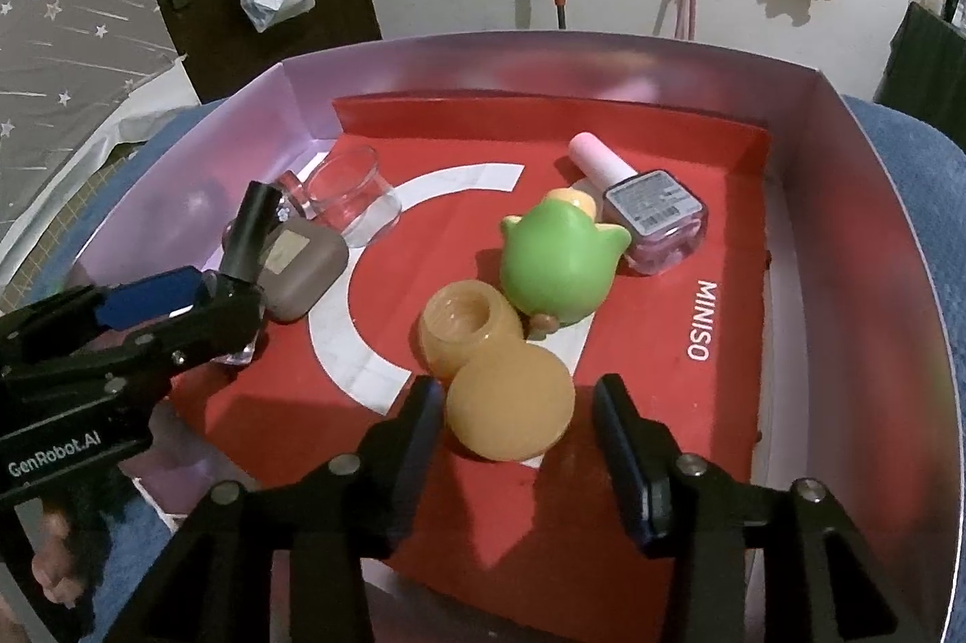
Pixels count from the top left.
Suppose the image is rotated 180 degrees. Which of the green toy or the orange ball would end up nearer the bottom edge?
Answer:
The green toy
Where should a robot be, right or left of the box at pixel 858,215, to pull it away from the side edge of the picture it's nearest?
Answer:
Left
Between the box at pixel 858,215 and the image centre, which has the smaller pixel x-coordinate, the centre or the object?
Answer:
The centre
